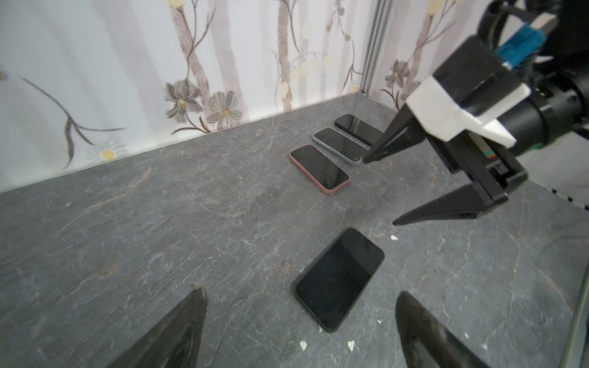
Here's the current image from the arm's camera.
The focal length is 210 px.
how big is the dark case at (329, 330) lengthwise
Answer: 14.7 centimeters.
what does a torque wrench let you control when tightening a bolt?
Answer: The torque applied to it.
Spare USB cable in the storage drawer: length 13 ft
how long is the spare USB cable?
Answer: The spare USB cable is 13 ft long.
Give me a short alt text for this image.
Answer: Robot gripper over a grey marble-look surface with phone-like devices laid out in front of a floral backdrop.
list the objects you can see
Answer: Four phone-like devices, a black and white robot gripper, dark gripper fingers at the bottom edge, a grey veined surface and a floral backdrop.
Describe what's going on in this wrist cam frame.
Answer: A grey marble-look surface with pale veins holds several phone-like devices, one near the camera and a few further back. A black and white robot gripper reaches in from the right, and dark gripper fingers show at the bottom edge. Behind it all is a pale panel or curtain printed with flowers and branches.
